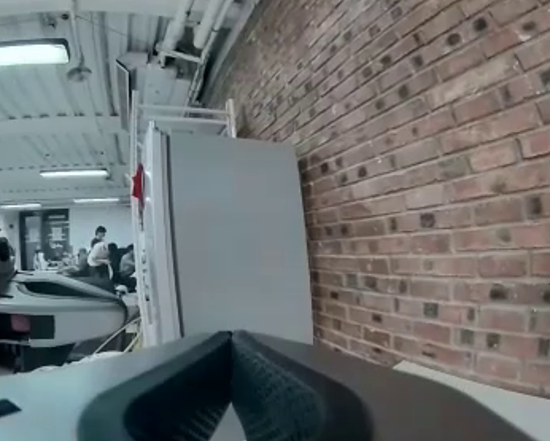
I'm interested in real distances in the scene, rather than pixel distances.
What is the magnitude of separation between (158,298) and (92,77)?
271.8 cm

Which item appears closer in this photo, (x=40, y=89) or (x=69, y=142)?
(x=40, y=89)

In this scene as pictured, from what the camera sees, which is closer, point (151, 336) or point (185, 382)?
point (185, 382)

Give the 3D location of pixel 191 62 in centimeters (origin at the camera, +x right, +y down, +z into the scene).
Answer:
(-65.9, -133.1, 172.5)

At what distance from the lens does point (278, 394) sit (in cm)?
7.5

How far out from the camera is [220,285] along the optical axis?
71.3cm

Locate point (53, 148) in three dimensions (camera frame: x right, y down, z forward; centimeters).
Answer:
(-386.5, -129.8, 308.8)

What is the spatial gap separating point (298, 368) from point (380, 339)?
2.627 feet

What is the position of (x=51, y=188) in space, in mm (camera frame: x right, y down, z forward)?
(-4182, -615, 3375)

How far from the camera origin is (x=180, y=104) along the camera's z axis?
2279 millimetres

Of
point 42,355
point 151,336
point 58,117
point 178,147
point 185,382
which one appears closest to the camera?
point 185,382

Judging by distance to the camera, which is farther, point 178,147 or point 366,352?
point 366,352

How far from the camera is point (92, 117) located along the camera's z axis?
2.599 m

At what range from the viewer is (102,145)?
3.479 m

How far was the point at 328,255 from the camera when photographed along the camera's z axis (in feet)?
3.034

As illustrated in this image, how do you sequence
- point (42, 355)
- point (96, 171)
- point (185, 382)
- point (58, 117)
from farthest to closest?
1. point (96, 171)
2. point (58, 117)
3. point (42, 355)
4. point (185, 382)

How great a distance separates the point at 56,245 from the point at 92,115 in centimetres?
281.5

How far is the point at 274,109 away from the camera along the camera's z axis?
1169 mm

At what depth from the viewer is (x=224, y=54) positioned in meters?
1.686

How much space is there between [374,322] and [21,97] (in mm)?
3868

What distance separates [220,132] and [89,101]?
2.265m

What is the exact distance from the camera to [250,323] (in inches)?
29.78

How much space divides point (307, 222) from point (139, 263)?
0.824 metres
